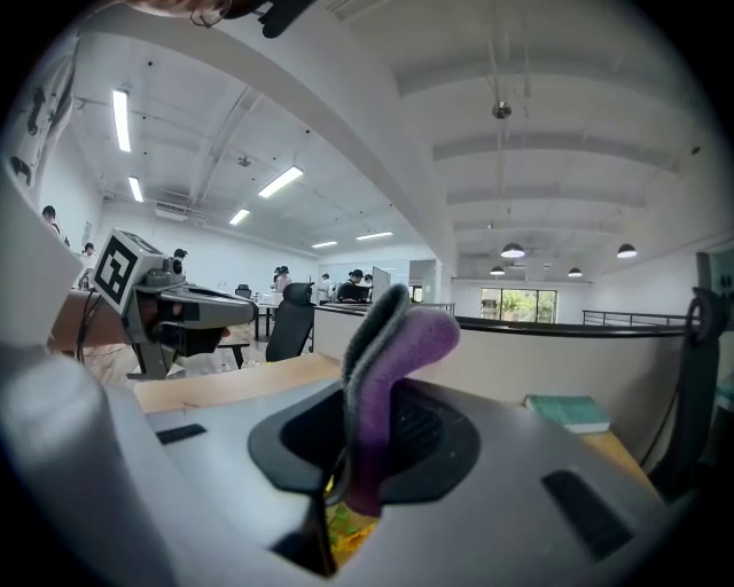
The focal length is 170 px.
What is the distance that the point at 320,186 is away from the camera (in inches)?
134.28

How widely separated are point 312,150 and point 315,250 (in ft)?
11.291

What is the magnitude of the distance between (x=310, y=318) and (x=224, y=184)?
14.369ft

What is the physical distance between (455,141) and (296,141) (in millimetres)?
2616

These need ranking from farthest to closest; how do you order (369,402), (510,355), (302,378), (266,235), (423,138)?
(266,235)
(423,138)
(302,378)
(510,355)
(369,402)

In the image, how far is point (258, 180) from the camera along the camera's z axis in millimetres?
3048

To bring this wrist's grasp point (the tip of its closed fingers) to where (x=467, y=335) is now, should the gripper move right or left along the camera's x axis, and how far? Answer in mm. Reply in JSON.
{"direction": "right", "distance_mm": 345}

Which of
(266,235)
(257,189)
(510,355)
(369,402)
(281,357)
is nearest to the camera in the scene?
(369,402)

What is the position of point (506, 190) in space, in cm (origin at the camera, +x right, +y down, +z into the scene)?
(303.3, -214.5, 282.1)

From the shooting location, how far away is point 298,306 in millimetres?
1170

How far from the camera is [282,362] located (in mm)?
701

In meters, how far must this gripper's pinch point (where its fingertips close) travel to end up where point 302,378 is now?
0.604

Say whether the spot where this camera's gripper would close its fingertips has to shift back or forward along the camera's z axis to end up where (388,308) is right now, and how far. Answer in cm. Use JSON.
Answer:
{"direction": "back", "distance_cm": 2.2}

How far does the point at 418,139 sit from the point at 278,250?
5246 mm

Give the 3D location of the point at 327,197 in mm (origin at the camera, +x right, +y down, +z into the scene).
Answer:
(-940, -2229, 3836)

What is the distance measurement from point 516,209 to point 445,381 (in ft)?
15.331

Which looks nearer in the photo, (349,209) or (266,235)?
(349,209)

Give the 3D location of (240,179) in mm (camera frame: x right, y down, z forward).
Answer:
(-2769, -2429, 2905)

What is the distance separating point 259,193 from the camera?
2581 mm

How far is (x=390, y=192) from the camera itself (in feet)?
5.402

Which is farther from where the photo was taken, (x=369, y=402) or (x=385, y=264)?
(x=385, y=264)

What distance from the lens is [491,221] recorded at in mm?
3842

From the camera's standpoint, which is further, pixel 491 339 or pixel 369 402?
pixel 491 339

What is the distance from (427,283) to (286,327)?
439.7 centimetres

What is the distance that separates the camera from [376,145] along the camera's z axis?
117.9 cm

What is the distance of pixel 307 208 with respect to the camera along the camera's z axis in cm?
425.1

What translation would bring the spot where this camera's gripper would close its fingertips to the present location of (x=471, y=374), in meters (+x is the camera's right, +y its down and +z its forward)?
(0.363, 0.233, 0.389)
